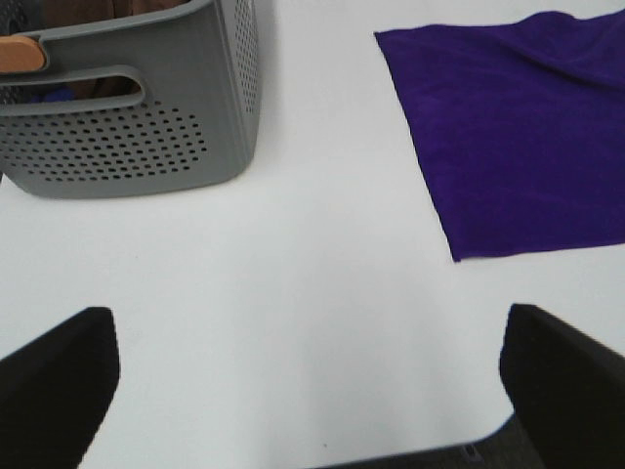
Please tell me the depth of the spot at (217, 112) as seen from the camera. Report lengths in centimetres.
39.0
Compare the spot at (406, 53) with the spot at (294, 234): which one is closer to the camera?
spot at (294, 234)
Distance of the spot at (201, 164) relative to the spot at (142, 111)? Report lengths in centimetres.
7.9
